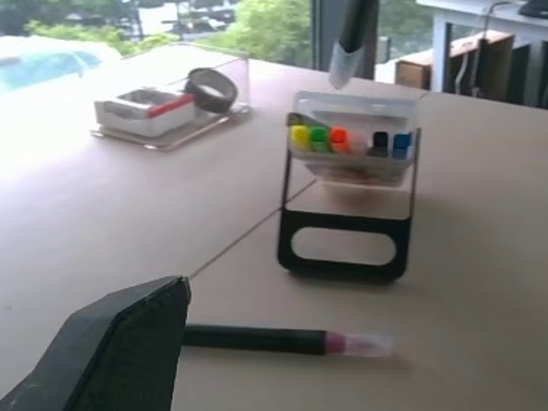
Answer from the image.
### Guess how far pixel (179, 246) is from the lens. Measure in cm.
37.2

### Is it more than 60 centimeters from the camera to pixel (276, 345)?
No

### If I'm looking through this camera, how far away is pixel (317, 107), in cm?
33.2

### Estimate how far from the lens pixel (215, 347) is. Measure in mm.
286

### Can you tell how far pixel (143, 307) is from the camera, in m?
0.083

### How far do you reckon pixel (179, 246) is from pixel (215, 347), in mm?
102

